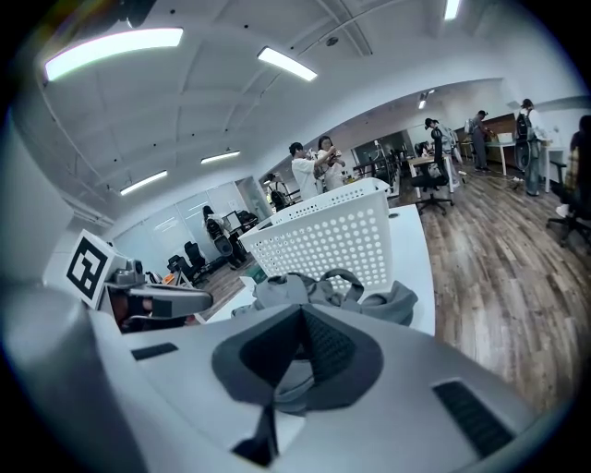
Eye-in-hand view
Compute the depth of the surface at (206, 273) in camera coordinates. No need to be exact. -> Around 3.7 m
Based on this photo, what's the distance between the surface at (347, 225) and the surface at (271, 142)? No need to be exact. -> Around 5.1 m
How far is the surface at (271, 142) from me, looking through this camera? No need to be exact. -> Around 4.2 m
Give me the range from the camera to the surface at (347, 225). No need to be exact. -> Around 0.2 m
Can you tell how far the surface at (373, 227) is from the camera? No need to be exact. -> Around 0.2 m
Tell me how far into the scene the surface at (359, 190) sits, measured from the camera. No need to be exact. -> Around 0.4 m
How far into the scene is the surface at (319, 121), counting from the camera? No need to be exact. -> Around 3.2 m
